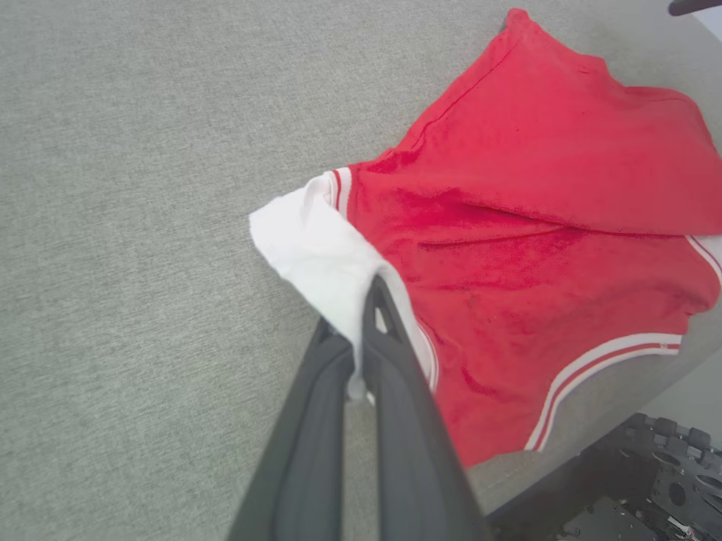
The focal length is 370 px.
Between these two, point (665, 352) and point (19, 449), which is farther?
point (665, 352)

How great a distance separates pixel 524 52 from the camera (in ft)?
1.012

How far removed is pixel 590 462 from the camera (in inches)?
20.93

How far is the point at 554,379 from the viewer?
22.3cm

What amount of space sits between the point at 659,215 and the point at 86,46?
17.08 inches

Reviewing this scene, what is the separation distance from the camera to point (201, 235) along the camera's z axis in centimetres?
20.9

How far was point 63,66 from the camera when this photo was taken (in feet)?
0.789

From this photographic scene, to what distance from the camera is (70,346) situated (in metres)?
0.181

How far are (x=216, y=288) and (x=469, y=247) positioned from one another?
6.03 inches

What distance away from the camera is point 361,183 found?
0.741ft

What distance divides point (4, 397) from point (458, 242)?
0.246 meters

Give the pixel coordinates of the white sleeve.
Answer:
(316, 248)

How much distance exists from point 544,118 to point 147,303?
307 mm

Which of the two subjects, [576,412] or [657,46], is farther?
[657,46]

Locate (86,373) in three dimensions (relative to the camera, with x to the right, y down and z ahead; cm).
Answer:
(-13.0, 4.9, 17.8)

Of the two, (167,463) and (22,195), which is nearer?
(167,463)

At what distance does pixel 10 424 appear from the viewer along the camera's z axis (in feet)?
0.547

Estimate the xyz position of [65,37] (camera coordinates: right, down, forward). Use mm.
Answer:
(-210, -166, 253)
